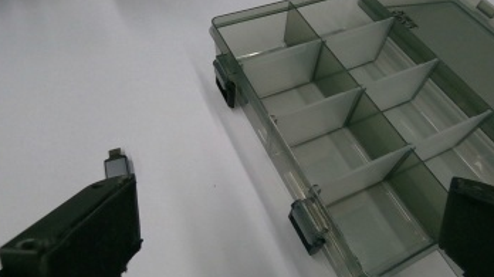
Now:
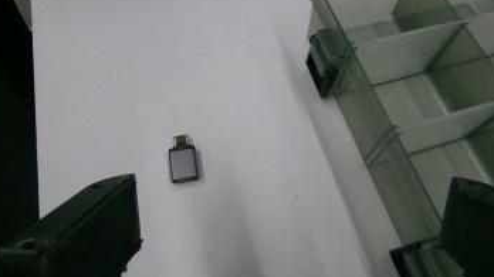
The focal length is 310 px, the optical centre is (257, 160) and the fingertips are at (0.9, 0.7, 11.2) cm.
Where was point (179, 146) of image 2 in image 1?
[113, 157]
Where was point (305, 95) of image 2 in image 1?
[218, 108]
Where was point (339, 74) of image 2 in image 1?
[237, 87]
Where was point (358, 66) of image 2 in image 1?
[245, 77]
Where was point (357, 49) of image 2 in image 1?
[243, 65]
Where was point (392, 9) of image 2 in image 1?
[283, 37]
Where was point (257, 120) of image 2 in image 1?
[179, 130]
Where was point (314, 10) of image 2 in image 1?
[214, 42]
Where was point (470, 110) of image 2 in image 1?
[329, 99]
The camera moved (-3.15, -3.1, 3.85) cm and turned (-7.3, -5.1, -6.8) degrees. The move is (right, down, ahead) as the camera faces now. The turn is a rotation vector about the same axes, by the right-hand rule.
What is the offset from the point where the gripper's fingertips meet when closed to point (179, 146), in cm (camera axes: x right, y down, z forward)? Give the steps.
In image 1: (113, 157)
Lens distortion: small
Corrected for the turn = (113, 157) rotated by (7.3, 5.1, 6.8) degrees = (147, 103)
Disparity in y = 103 − 146 = -43 px
Pixels from centre = 103 − 160 = -57 px
Depth = (focal length × move down − pixels from centre × move ahead) ÷ disparity = (310 × (-3.1) − (-57) × 3.85) ÷ (-43) = (-961 − (-219.45)) ÷ (-43) = -741.55 ÷ (-43) = 17.2 cm
Right of the camera = (x − centre x) × depth ÷ focal length = (179 − 257) × 17.2 ÷ 310 = -4.3 cm
Down from the camera = (y − centre y) × depth ÷ focal length = (146 − 160) × 17.2 ÷ 310 = -0.8 cm
From the fingertips = (right, down, depth) − fingertips = (-4.3, -0.8, 17.2) − (0.9, 0.7, 11.2) = (-5.2, -1.5, 6.0) cm
Between the fingers? no
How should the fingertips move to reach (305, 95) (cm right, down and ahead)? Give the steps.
In image 1: (218, 108)
Lens distortion: small
Corrected for the turn = (218, 108) rotated by (7.3, 5.1, 6.8) degrees = (254, 64)
Disparity in x = 254 − 305 = -51 px
Pixels from centre = 254 − 257 = -3 px
Depth = (focal length × move right − pixels from centre × move ahead) ÷ disparity = (310 × (-3.15) − (-3) × 3.85) ÷ (-51) = (-976.5 − (-11.55)) ÷ (-51) = -964.95 ÷ (-51) = 18.9 cm
Right of the camera = (x − centre x) × depth ÷ focal length = (305 − 257) × 18.9 ÷ 310 = 2.9 cm
Down from the camera = (y − centre y) × depth ÷ focal length = (95 − 160) × 18.9 ÷ 310 = -4.0 cm
From the fingertips = (right, down, depth) − fingertips = (2.9, -4.0, 18.9) − (0.9, 0.7, 11.2) = (2.0, -4.7, 7.7) cm
Between the fingers? no
